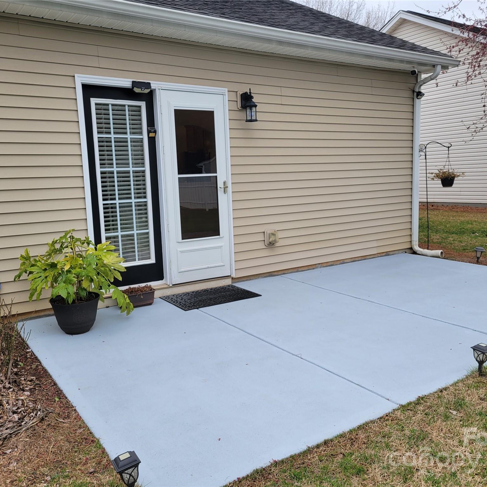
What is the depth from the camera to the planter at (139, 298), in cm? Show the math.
Edges: (128, 299), (154, 294)
Physical size parallel to the image plane ≈ 26.8 cm
Size in pixels = √((154 − 128)² + (299 − 294)²) = 26 px
Focal length ≈ 490 px
Distance = focal length × physical size ÷ size in pixels = 490 × 26.8 ÷ 26 = 505.1 cm
